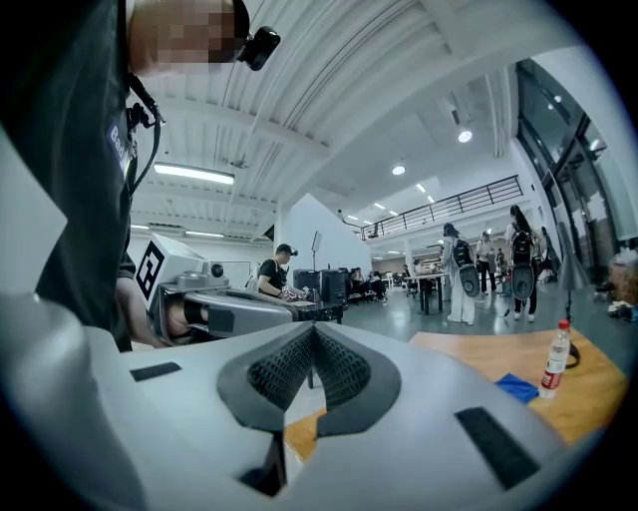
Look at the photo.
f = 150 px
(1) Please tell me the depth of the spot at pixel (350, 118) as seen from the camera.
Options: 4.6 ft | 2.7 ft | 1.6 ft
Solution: 4.6 ft
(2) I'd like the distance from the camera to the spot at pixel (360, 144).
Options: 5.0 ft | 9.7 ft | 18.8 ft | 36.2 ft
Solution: 5.0 ft
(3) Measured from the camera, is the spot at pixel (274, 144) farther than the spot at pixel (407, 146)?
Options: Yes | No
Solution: No
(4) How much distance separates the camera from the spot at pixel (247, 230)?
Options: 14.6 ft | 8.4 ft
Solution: 14.6 ft
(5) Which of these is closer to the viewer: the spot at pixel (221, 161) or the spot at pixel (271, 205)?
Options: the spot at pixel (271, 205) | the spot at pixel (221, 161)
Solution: the spot at pixel (221, 161)
